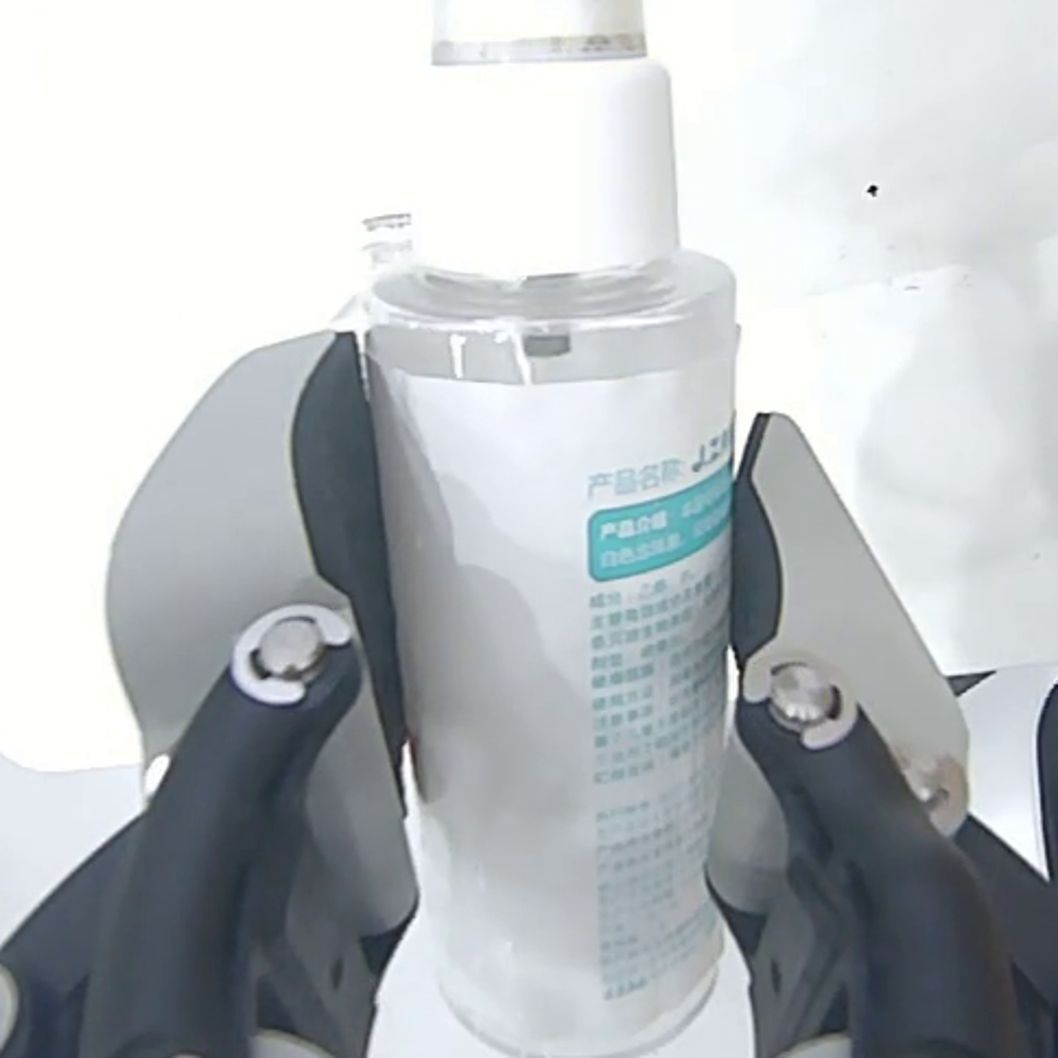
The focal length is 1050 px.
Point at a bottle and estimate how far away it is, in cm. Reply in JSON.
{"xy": [543, 350], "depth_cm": 9.5}
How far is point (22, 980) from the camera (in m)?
0.07
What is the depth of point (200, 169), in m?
0.39
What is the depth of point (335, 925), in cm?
8.9
